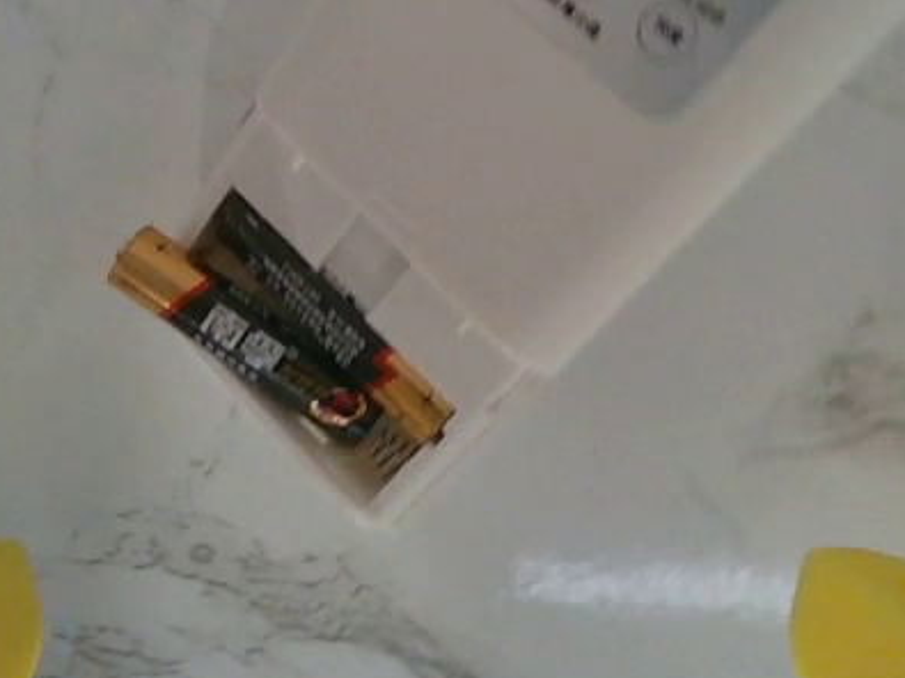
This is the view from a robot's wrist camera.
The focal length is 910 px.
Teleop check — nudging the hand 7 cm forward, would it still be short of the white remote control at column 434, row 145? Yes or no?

no

